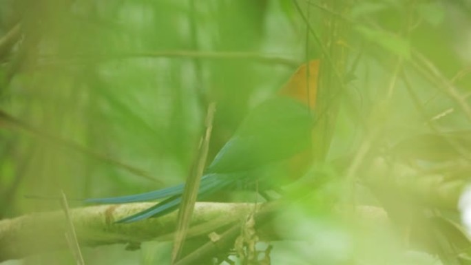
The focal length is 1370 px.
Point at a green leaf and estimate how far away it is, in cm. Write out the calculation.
Position in the image: (386, 40)
Opposite edges: (356, 27), (410, 51)
Size in pixels = √((410 - 356)² + (51 - 27)²) = 59 px
Real size ≈ 7.0 cm
Depth = focal length × real size / size in pixels = 1370 × 7.0 / 59 = 162.5 cm
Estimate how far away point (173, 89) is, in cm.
183.1
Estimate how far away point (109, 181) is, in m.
2.011
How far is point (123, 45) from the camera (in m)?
1.810
